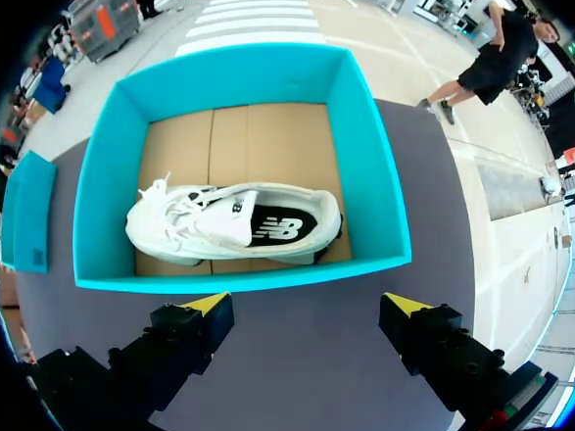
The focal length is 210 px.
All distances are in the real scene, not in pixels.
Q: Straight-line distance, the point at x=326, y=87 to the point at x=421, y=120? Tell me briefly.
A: About 0.263m apart.
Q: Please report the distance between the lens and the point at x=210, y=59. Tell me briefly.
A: Maybe 0.216m.
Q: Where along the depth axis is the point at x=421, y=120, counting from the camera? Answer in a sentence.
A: The point at x=421, y=120 sits about 0.379m away.
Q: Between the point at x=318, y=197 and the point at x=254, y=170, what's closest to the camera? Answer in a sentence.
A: The closer one is the point at x=318, y=197.
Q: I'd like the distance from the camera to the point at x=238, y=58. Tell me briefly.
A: 0.225m.
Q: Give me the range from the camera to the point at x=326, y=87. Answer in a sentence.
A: I'd estimate 0.302m.
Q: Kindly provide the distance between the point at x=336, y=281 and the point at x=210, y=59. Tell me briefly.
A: Close to 0.377m.
